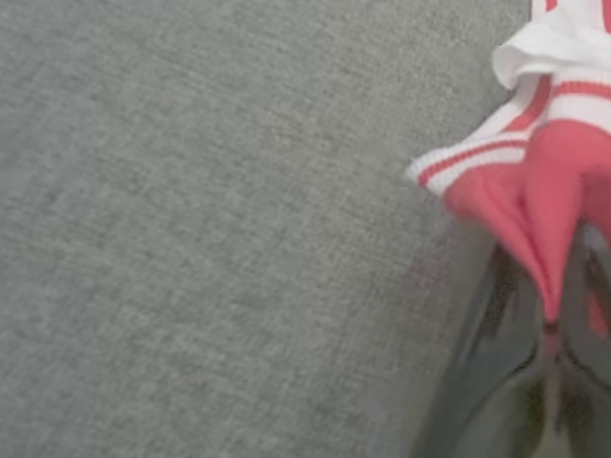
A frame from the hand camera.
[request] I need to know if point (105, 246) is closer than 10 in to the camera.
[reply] Yes.
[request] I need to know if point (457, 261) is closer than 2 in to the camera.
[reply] No.
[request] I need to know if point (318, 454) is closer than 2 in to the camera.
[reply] No.
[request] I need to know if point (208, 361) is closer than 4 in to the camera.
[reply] No.
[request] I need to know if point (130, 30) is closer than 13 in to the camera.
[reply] Yes.
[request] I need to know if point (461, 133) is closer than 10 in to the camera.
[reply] Yes.
